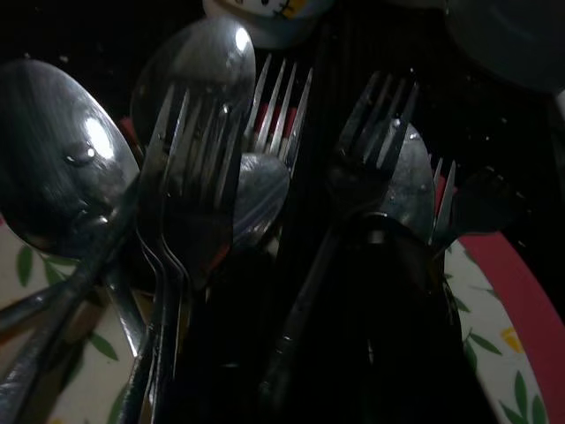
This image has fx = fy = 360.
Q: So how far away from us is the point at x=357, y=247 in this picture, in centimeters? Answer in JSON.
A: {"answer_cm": 9.5}
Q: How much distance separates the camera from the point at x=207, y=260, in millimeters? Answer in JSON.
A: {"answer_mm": 103}
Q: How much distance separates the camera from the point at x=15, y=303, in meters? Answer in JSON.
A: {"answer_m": 0.097}
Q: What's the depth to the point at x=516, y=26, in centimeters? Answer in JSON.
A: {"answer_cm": 21.7}
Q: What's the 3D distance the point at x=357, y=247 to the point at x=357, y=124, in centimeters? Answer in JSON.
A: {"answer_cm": 5.7}
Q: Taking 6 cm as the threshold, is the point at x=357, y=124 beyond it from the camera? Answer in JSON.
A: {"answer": true}
